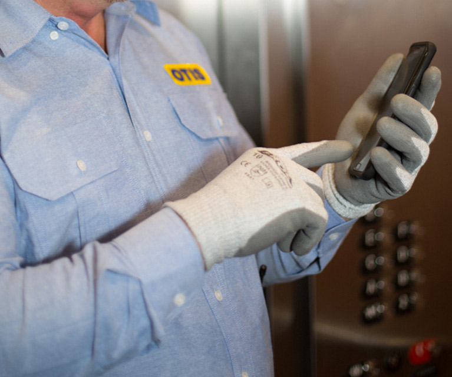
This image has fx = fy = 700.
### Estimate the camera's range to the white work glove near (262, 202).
72.4 cm

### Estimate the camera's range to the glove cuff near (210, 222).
70.6 cm

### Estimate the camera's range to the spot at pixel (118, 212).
79.4 cm

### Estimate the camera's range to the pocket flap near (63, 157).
77.4 cm

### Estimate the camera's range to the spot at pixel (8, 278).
67.3 cm

